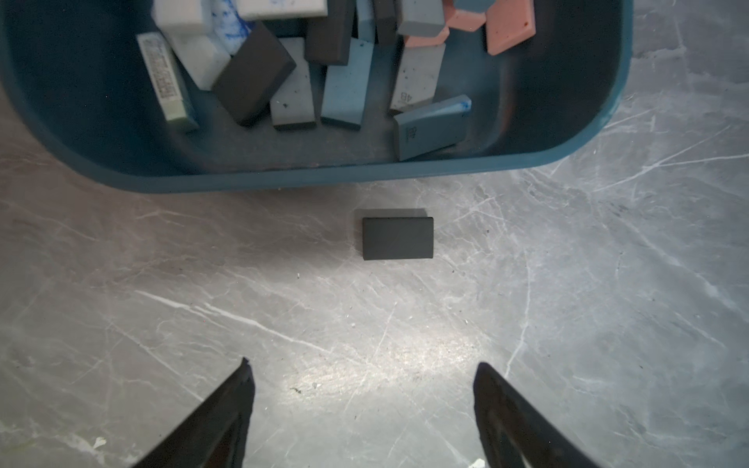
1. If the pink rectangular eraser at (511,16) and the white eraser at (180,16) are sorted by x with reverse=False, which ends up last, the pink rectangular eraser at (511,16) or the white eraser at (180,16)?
the pink rectangular eraser
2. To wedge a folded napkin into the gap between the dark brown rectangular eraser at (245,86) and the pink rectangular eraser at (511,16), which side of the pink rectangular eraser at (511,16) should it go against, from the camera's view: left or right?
left
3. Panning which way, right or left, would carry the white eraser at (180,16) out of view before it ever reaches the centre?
right
